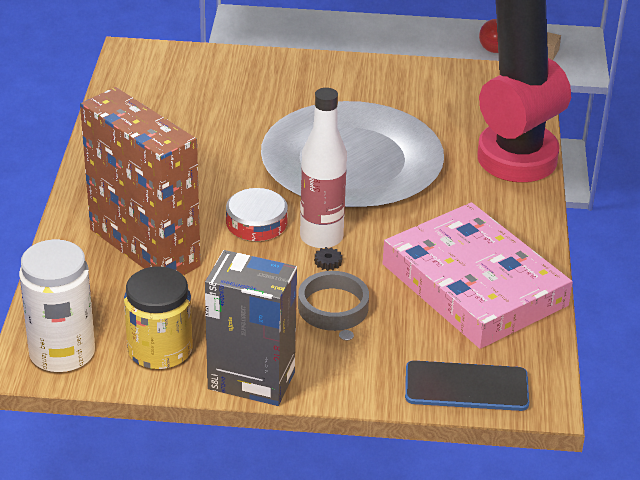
(1) Depth to the box located at (250, 327), please.
Solution: 1.82 meters.
(2) Can you tell how far the spot at (355, 311) is from the camera?
Solution: 1.99 meters.
(3) How far away does the bottle located at (323, 176) sit from the point where this was shot?
Solution: 2.06 meters.
(4) Give me the range from the camera to the jar located at (158, 317).
Solution: 1.87 meters.
(5) From where the camera sits, does the spot at (238, 146) lie nearer than the spot at (463, 376)? Yes or no?
Solution: No.
